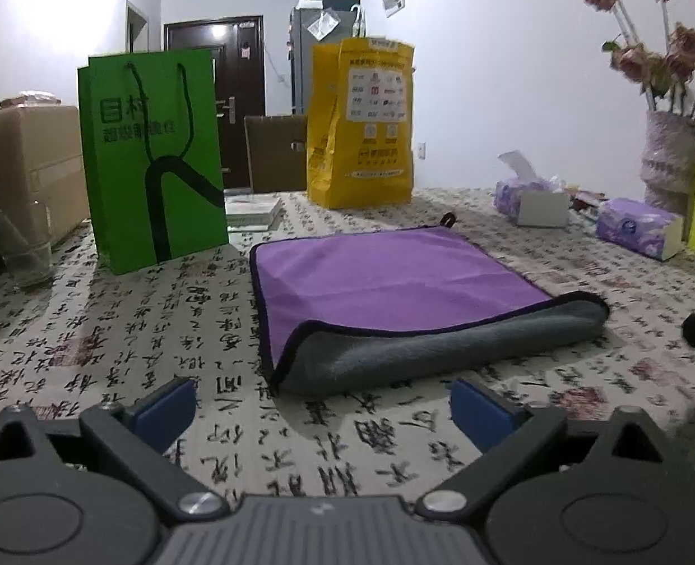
What's the depth of pixel x=330, y=297 in this frame?
Options: 18.6 cm | 39.6 cm
39.6 cm

What's the depth of pixel x=40, y=379 in this frame?
Options: 25.7 cm | 13.0 cm | 50.8 cm
25.7 cm

What's the depth of pixel x=317, y=171 in this frame?
Options: 76.6 cm | 130.1 cm | 45.0 cm
76.6 cm

